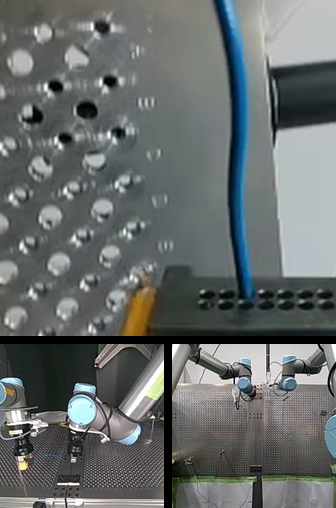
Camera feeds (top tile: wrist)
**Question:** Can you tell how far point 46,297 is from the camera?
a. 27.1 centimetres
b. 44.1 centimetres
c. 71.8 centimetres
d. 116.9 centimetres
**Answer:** a.

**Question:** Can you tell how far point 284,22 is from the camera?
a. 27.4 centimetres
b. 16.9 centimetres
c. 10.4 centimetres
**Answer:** a.

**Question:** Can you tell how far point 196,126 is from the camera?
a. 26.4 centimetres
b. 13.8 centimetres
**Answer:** a.

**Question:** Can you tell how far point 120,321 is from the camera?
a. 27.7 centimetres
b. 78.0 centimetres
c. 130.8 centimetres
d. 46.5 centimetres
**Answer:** a.

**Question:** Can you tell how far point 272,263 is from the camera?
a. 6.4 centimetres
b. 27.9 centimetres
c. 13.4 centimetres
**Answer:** b.

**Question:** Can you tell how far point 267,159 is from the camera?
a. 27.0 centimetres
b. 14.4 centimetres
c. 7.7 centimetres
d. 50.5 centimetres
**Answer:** a.

